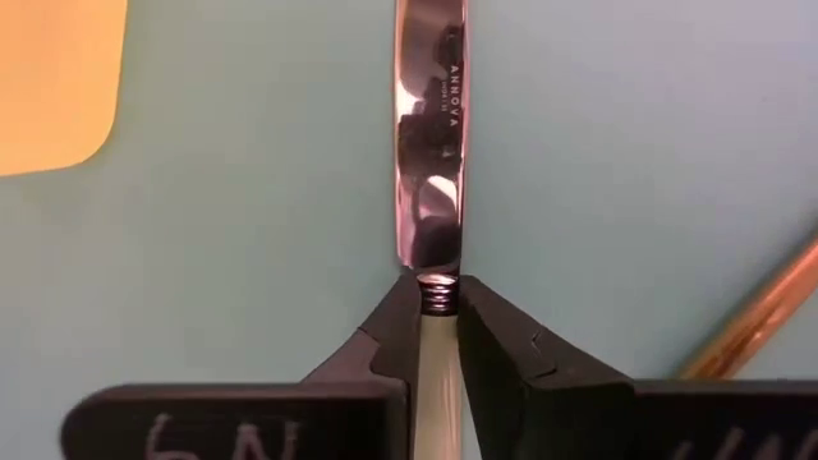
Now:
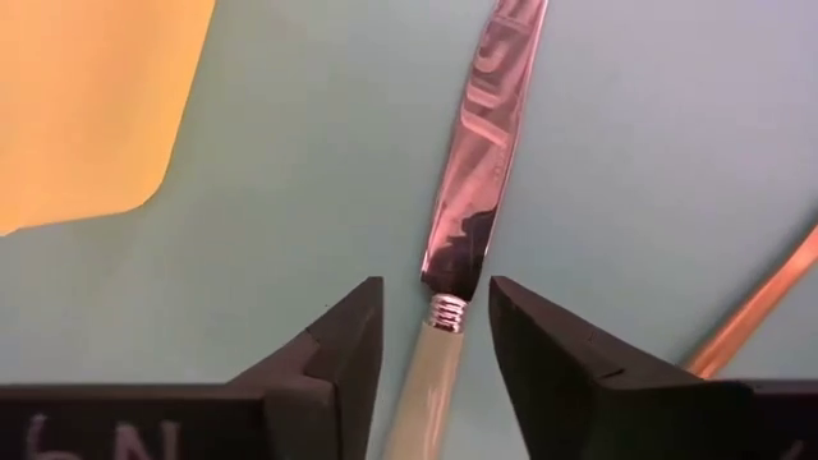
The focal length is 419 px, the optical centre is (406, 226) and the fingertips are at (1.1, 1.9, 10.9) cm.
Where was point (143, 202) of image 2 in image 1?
[90, 156]
